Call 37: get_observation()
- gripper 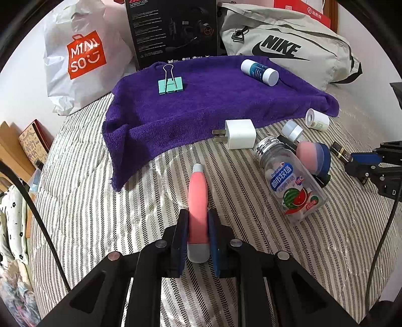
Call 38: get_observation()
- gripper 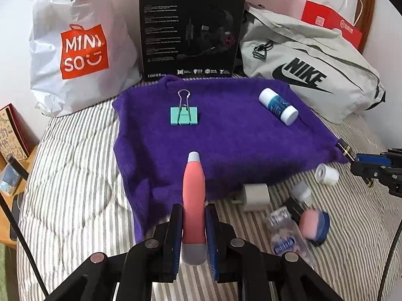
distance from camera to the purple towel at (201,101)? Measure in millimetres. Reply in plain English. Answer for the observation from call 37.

Looks like 215 mm.

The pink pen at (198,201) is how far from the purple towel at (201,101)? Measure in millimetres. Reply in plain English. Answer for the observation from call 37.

Roughly 162 mm in a straight line.

